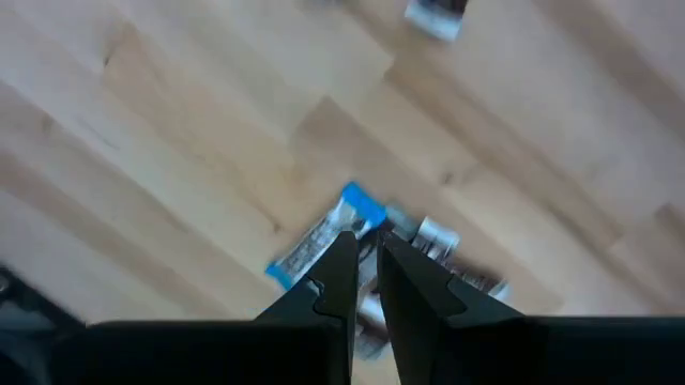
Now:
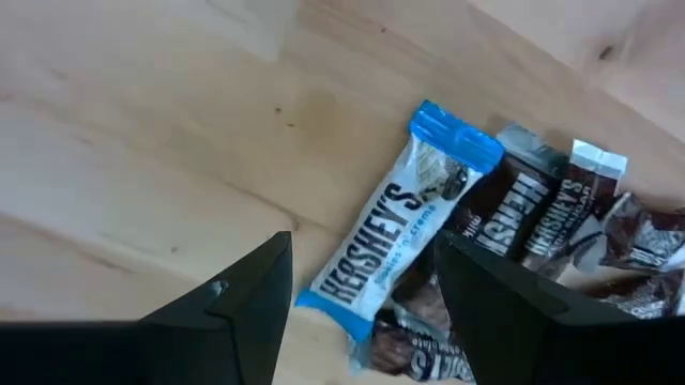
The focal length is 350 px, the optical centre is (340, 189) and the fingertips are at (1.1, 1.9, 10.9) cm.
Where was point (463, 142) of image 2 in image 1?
[366, 206]
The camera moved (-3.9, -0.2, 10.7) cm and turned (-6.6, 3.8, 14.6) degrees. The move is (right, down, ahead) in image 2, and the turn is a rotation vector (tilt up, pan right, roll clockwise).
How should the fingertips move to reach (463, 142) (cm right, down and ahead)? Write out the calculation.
Same point in image 1: (366, 206)
Lens distortion: small
Without the rotation = (366, 206) rotated by (6.6, -3.8, -14.6) degrees = (341, 162)
Parallax in x = 341 - 463 = -122 px
Pixels from centre = 341 - 340 = 1 px
Depth = (focal length * move right - pixels from centre * move ahead) / parallax = (350 * (-3.9) - 1 * 10.7) / (-122) = (-1365 - 10.7) / (-122) = -1375.7 / (-122) = 11.3 cm
Right of the camera = (x - centre x) * depth / focal length = (463 - 340) * 11.3 / 350 = 4.0 cm
Down from the camera = (y - centre y) * depth / focal length = (142 - 189) * 11.3 / 350 = -1.5 cm
From the fingertips = (right, down, depth) - fingertips = (4.0, -1.5, 11.3) - (1.1, 1.9, 10.9) = (2.9, -3.4, 0.4) cm
Between the fingers? no
